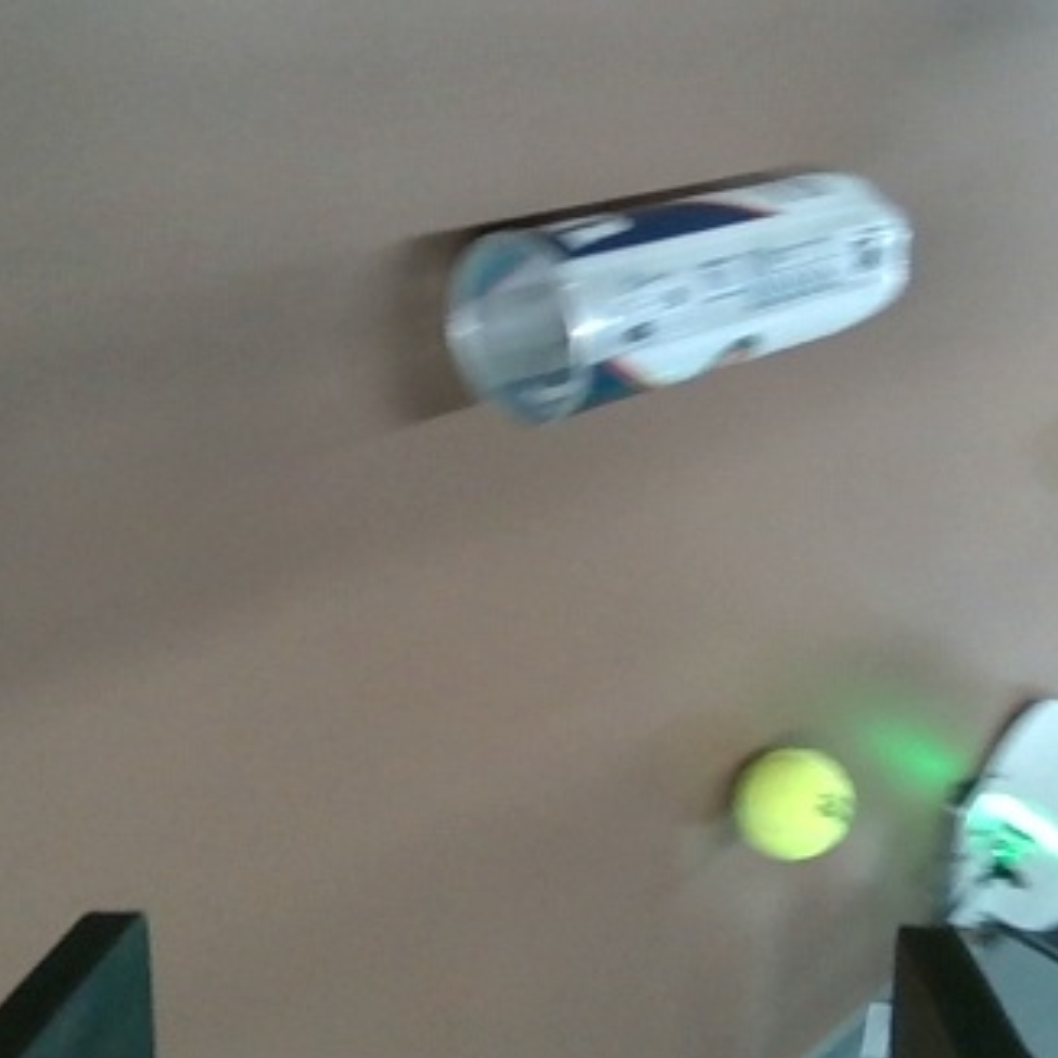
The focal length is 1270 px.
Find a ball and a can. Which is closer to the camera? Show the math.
Ball: at (792, 799), depth ≈ 75.5 cm
Can: at (587, 310), depth ≈ 46.6 cm
Depths: 46.6 < 75.5
Closer to the camera: can
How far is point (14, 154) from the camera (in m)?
0.369
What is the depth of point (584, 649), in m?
0.636
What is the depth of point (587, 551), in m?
0.611
